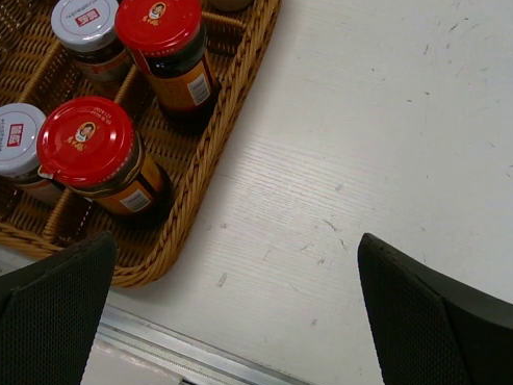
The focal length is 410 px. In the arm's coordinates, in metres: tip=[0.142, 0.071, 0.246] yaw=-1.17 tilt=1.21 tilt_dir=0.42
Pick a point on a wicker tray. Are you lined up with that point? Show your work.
Wicker tray: pixel (5, 57)
Spot straight below the gripper: (259, 295)
Gap right in the image ≈ -0.284 m
Gap up in the image ≈ 0.257 m
Image right, in the arm's axes = (cos(yaw), sin(yaw)) = (cos(-1.17), sin(-1.17)) = (0.390, -0.921)
Image up, in the arm's axes = (-sin(yaw), cos(yaw)) = (0.921, 0.390)
Move = gap right × image right + gap up × image up = -0.284 × (0.390, -0.921) + 0.257 × (0.921, 0.390) = (0.126, 0.362) m
Goal = tip + move = (0.142, 0.071) + (0.126, 0.362) = (0.268, 0.433) m
Distance to move = √(0.126² + 0.362²) = 0.383 m
Lined up (within 0.02 m)? 0.383 ≥ 0.02, so no
